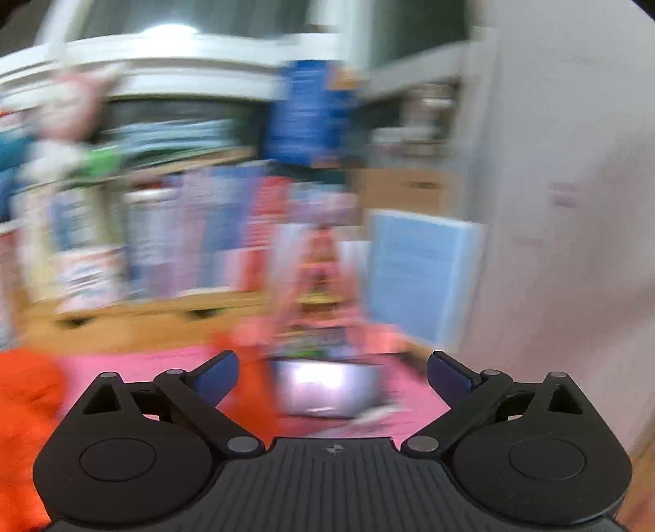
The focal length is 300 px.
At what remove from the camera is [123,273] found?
405mm

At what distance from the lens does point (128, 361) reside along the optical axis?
1.340 ft

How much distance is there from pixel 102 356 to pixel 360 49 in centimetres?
85.9

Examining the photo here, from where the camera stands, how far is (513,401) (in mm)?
75

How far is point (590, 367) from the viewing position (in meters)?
0.24

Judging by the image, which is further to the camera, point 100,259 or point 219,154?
point 219,154

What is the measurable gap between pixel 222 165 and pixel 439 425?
51.4 cm

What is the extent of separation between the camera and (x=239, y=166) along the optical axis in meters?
0.48

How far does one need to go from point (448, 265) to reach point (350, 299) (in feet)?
0.48

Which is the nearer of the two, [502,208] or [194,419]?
[194,419]

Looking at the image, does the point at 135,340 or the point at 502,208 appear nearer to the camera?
the point at 502,208

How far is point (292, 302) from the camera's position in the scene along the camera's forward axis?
0.35 metres

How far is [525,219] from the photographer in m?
0.31

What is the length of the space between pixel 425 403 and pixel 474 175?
314 mm

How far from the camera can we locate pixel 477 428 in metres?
0.06

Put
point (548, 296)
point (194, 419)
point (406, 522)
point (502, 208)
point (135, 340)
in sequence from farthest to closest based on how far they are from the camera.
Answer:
1. point (135, 340)
2. point (502, 208)
3. point (548, 296)
4. point (194, 419)
5. point (406, 522)

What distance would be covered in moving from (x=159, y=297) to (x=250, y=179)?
0.25 m

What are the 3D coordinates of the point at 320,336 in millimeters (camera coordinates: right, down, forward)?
(-17, 66, 381)

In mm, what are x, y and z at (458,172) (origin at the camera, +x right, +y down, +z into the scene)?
(172, -152, 381)

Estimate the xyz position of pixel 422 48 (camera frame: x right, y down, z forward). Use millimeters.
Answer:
(184, -486, 481)

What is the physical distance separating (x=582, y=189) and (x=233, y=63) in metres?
0.67

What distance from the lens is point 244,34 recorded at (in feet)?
1.88

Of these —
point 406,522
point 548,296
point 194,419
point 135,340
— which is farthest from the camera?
point 135,340
